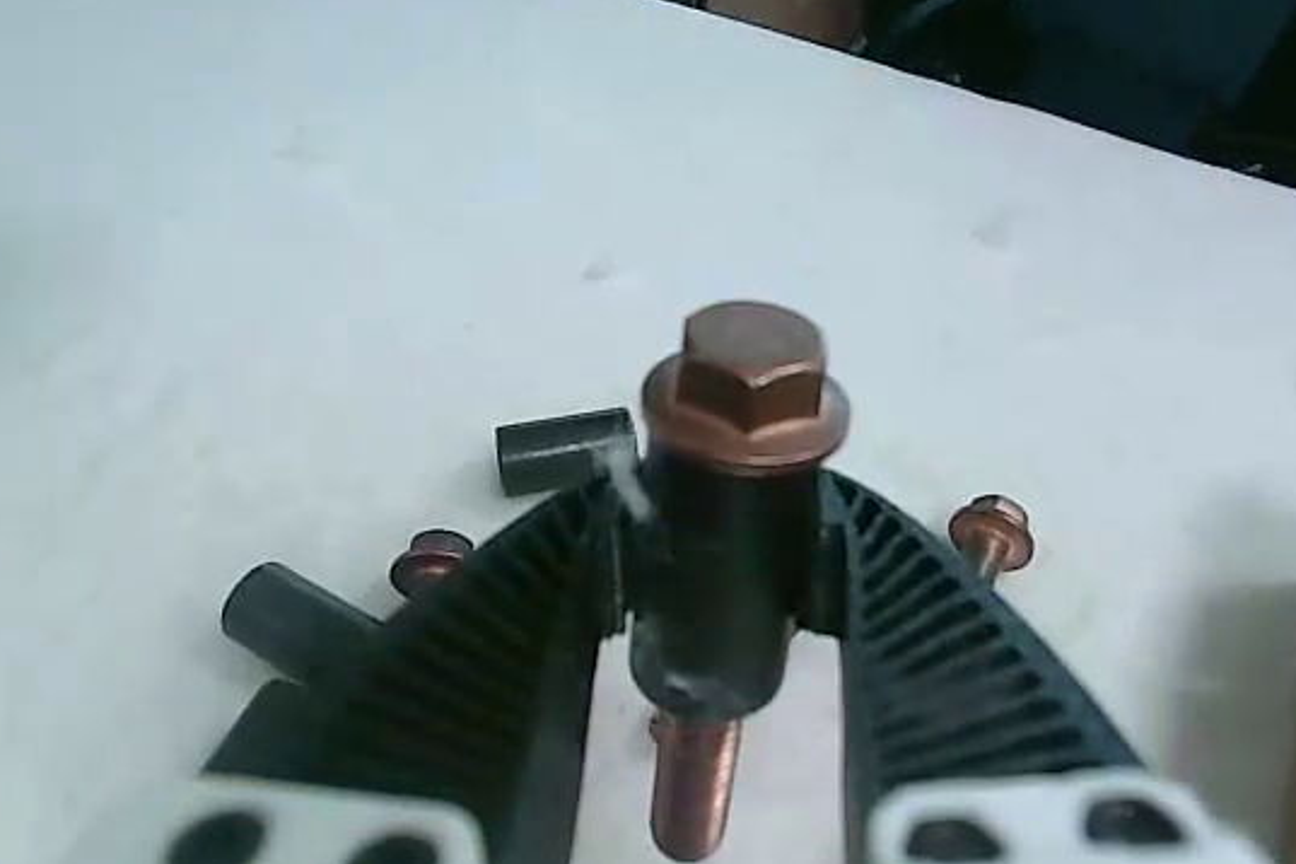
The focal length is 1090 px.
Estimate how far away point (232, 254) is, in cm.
35.0
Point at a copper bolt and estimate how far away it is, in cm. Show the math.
Pixel: (988, 529)
Endpoints: (970, 504), (1020, 566)
Size in pixels = sqrt((1020 - 970)**2 + (566 - 504)**2) = 80 px
Actual size ~ 1.9 cm
Depth = focal length * actual size / size in pixels = 1090 * 1.9 / 80 = 25.9 cm
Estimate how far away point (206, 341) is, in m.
0.32
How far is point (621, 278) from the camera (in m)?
0.36
